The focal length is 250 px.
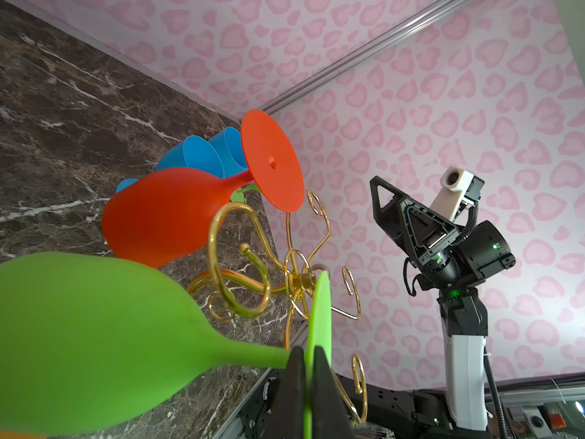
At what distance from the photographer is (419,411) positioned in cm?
46.9

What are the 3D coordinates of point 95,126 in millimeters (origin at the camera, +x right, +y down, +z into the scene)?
(-331, -148, 435)

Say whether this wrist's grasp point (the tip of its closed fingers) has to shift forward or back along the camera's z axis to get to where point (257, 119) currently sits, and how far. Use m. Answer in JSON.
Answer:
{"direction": "forward", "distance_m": 0.081}

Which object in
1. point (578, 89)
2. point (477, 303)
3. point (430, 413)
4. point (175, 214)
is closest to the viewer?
point (175, 214)

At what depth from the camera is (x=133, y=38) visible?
20.75 inches

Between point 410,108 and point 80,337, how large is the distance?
33.95 inches

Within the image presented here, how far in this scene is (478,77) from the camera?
0.666m

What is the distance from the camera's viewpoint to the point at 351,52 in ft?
2.509

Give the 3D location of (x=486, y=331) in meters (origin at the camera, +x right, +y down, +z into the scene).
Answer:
(0.312, 0.168, 0.376)

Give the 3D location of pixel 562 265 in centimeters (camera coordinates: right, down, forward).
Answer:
(72.3, 11.3, 61.6)

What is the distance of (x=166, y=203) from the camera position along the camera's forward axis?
0.207 metres

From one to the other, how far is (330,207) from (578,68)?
2.452 feet

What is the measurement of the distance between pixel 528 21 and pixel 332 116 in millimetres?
559

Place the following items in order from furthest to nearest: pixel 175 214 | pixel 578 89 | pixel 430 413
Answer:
pixel 578 89 > pixel 430 413 > pixel 175 214

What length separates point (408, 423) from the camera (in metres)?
0.447

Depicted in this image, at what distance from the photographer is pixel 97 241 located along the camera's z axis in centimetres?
38.5

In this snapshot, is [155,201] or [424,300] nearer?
[155,201]

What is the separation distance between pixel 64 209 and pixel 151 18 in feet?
1.259

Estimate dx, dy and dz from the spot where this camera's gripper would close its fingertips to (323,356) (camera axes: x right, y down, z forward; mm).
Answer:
(7, -6, -9)

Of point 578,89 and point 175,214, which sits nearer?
point 175,214

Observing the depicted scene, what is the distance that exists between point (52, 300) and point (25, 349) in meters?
0.016

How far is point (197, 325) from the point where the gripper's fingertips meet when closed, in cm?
5.7

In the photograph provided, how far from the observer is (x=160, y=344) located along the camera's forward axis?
0.110 metres

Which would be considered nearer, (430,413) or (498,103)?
(430,413)

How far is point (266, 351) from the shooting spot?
0.111m

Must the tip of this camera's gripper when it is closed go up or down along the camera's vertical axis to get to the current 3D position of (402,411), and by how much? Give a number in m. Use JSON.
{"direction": "down", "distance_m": 0.298}

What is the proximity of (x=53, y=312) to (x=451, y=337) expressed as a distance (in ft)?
1.591
